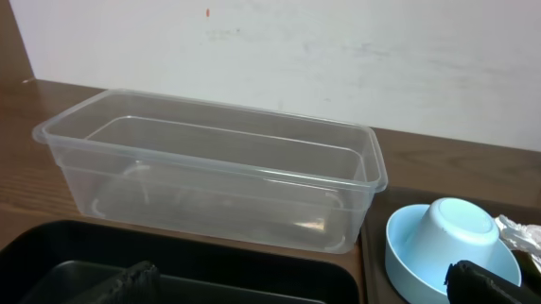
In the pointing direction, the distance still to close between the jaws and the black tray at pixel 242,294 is 5in.
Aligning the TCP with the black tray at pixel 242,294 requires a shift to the left.
